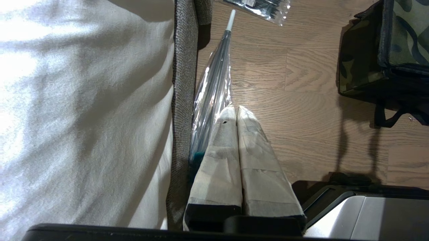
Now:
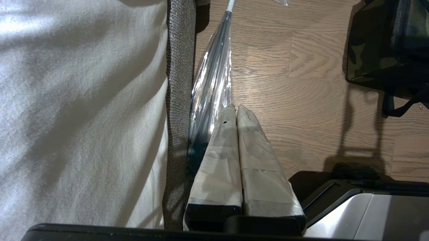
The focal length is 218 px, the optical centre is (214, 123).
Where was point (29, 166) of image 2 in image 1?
[76, 133]
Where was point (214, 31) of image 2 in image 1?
[214, 48]
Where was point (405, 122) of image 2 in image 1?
[397, 133]
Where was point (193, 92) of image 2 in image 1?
[194, 104]
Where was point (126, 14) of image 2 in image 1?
[144, 27]
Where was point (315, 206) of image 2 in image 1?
[312, 209]
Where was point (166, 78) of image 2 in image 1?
[172, 86]
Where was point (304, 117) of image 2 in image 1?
[300, 128]
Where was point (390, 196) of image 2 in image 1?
[384, 199]
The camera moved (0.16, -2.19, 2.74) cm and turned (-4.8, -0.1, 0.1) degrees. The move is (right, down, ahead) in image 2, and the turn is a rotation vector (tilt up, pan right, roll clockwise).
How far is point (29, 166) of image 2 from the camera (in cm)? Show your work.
Same point in image 1: (76, 133)
Lens distortion: small
With the camera's turn undone = (76, 133) rotated by (4.8, 0.1, -0.1) degrees = (77, 115)
Disparity in y = 115 - 166 = -51 px
Pixels from centre = 115 - 123 = -8 px
Depth = (focal length * move down - pixels from centre * move ahead) / disparity = (218 * (-2.19) - (-8) * 2.74) / (-51) = (-477.42 - (-21.92)) / (-51) = -455.5 / (-51) = 8.9 cm
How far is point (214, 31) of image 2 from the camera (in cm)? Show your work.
Same point in image 1: (214, 48)
Lens distortion: small
With the camera's turn undone = (214, 48) rotated by (4.8, 0.1, -0.1) degrees = (214, 27)
Disparity in y = 27 - 31 = -4 px, too small to triangulate
Depth ~ 59.9 cm
